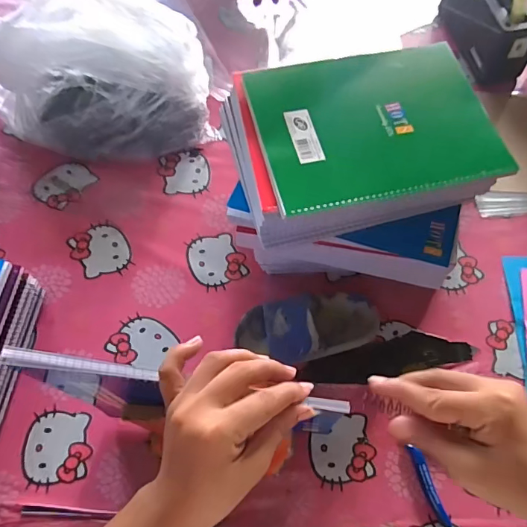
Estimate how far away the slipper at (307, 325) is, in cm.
51.6
